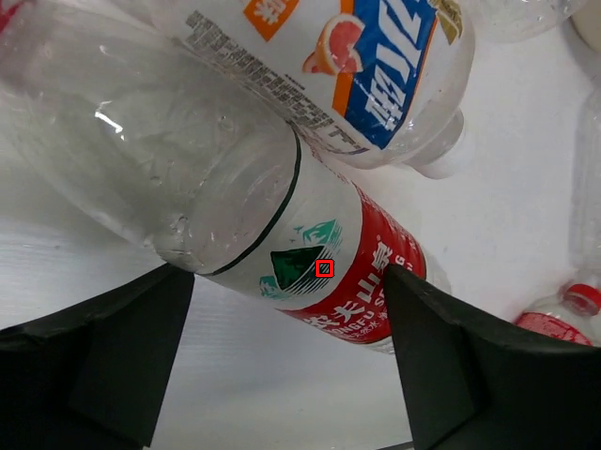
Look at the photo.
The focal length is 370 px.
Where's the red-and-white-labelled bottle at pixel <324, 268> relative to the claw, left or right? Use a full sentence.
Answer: The side of the gripper that the red-and-white-labelled bottle at pixel <324, 268> is on is the right.
